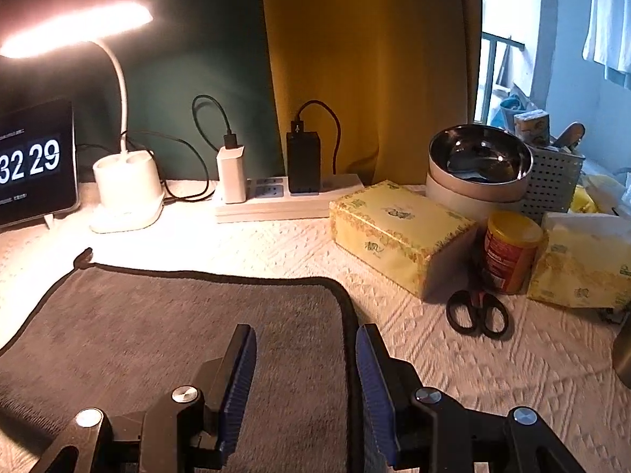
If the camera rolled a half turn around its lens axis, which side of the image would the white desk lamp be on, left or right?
right
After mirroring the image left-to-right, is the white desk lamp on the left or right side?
right
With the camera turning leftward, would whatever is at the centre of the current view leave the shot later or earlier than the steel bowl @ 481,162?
later
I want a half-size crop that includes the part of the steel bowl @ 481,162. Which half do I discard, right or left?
left
